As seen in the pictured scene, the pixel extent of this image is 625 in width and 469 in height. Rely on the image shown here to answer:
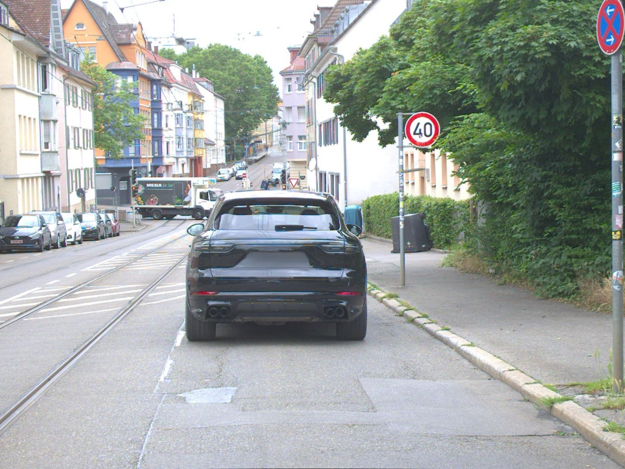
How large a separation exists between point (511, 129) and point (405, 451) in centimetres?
1340

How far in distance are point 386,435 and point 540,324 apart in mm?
7042

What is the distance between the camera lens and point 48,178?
7585 cm

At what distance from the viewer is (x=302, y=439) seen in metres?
8.60

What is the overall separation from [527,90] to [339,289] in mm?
4807

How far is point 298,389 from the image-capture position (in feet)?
35.7

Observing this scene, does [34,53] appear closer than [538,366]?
No

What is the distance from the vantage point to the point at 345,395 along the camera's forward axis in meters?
10.7

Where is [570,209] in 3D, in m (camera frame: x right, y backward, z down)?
(3.60, -18.70, -0.35)

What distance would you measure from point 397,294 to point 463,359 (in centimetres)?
753

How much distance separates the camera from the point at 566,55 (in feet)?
50.5

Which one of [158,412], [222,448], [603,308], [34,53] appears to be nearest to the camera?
[222,448]

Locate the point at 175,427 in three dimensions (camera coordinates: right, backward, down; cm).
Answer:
(-92, -897, 129)

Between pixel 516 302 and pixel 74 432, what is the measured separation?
1064 centimetres

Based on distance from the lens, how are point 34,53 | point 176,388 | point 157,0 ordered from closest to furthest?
point 176,388, point 157,0, point 34,53

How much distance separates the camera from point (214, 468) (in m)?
7.72

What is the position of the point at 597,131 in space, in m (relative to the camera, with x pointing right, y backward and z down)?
(3.70, -17.40, -1.33)

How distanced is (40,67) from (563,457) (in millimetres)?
68481

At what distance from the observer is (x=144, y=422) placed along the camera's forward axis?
9.29 meters

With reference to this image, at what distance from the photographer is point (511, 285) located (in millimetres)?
21751

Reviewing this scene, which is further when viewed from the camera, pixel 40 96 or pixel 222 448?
pixel 40 96

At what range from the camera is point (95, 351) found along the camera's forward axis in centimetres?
1423

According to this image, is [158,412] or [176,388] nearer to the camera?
[158,412]
